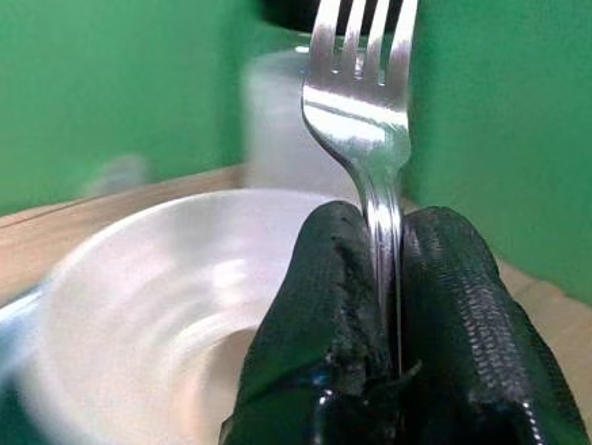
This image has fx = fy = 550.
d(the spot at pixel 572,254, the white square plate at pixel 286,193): not visible
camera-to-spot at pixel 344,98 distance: 12 centimeters
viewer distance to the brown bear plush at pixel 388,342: not in the image
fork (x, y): 366,72
